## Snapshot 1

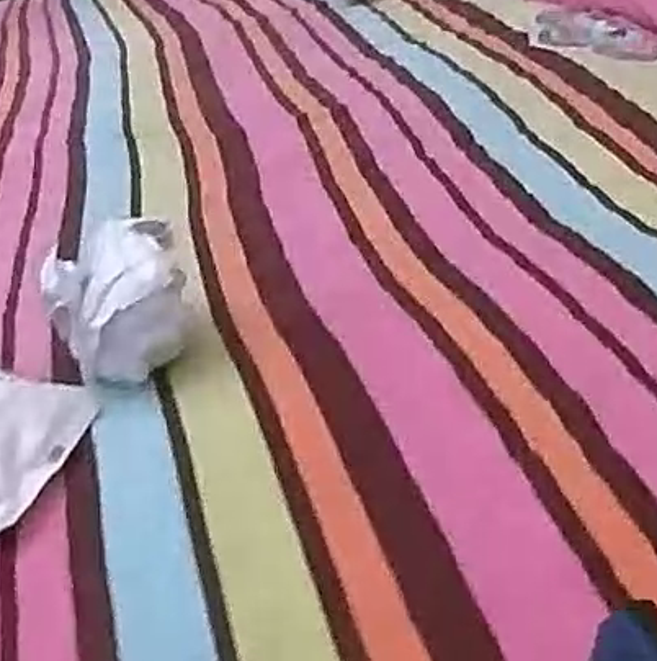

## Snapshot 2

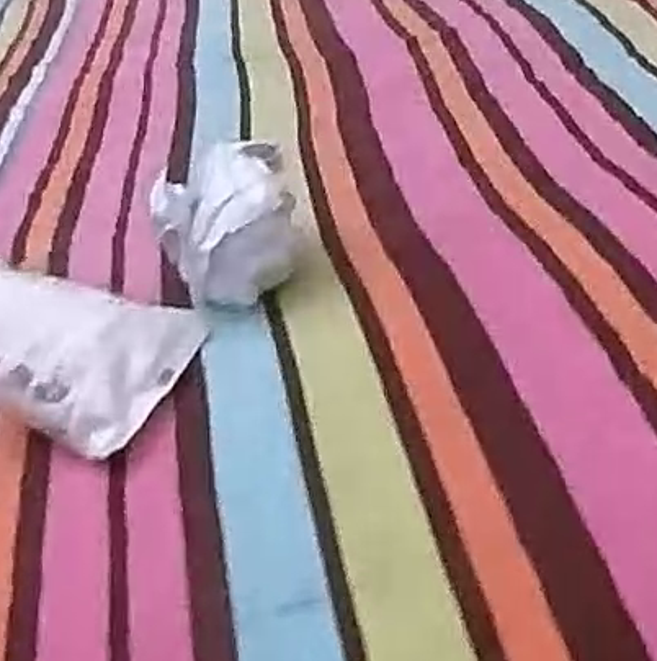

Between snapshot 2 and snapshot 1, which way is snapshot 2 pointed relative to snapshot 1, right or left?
left

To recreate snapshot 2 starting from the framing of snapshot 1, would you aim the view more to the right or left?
left

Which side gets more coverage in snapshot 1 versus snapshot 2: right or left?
right

